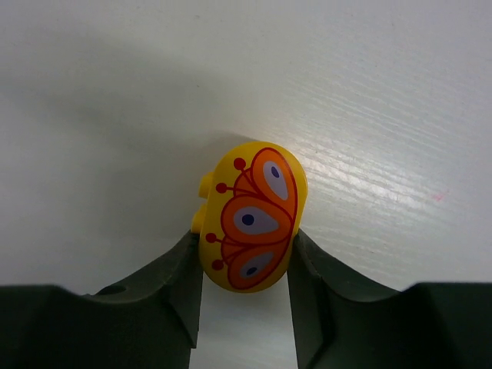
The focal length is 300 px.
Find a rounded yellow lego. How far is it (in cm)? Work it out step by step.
Position in the image: (255, 191)
Opposite edges: (228, 289), (265, 142)
Span in pixels = √((265 - 228)² + (289 - 142)²) = 152 px
Actual span ≈ 5.7 cm
Distance = focal length · actual span / span in pixels = 300 · 5.7 / 152 = 11.2 cm
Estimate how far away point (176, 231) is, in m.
0.15
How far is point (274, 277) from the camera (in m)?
0.09
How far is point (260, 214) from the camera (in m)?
0.11
